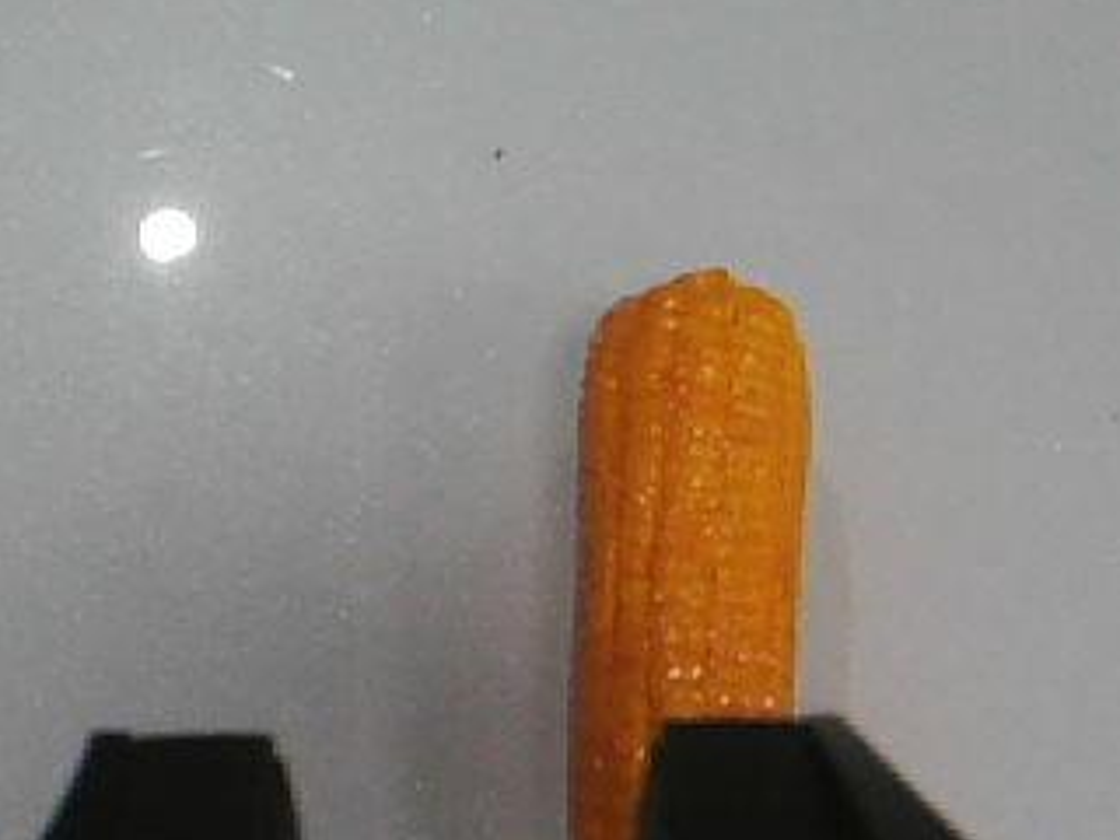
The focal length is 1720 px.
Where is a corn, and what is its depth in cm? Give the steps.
Pixel: (698, 376)
Opposite edges: (578, 640), (792, 647)
Span in the image = √((792 − 578)² + (647 − 640)²) = 214 px
Real span ≈ 3.7 cm
Distance from the camera = focal length × real span / span in the image = 1720 × 3.7 / 214 = 29.7 cm
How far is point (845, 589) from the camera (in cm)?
34.1
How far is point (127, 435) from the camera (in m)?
0.36
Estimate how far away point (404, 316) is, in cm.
37.1
